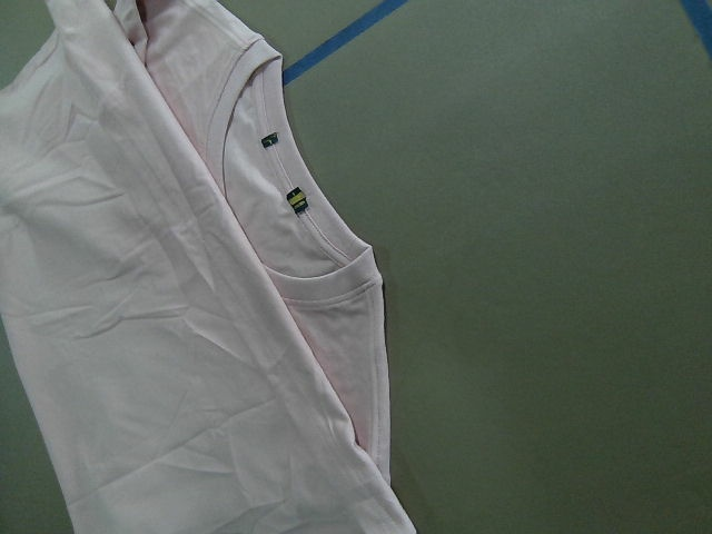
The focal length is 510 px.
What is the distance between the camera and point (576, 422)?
287 millimetres

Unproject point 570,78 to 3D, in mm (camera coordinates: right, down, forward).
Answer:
(119, -104, 287)

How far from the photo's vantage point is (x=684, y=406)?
0.265 metres

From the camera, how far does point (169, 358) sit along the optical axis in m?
0.405

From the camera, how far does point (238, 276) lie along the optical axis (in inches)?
14.70

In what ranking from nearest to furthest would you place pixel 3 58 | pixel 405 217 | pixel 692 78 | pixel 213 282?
pixel 692 78
pixel 405 217
pixel 213 282
pixel 3 58

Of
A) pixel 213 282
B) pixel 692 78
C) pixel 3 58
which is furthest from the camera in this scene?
pixel 3 58

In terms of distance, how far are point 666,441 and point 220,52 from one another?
15.02 inches

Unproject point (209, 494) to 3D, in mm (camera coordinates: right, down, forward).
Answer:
(-111, 173, 387)

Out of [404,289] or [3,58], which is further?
[3,58]

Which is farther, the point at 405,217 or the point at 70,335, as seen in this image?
the point at 70,335

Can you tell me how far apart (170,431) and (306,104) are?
0.887 feet

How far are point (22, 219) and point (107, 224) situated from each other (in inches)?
4.37

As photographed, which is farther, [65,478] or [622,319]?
[65,478]

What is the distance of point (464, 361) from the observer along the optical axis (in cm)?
31.3

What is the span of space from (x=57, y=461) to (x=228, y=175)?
12.17 inches

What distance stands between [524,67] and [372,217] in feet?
0.415

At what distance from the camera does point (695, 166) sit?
10.36 inches

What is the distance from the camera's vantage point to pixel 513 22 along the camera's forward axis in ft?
0.981

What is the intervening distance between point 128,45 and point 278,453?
0.346 meters

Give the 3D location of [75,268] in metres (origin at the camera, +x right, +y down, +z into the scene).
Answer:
(-0.247, 0.003, 0.450)

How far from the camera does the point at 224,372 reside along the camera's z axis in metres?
0.383

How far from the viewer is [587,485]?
284mm
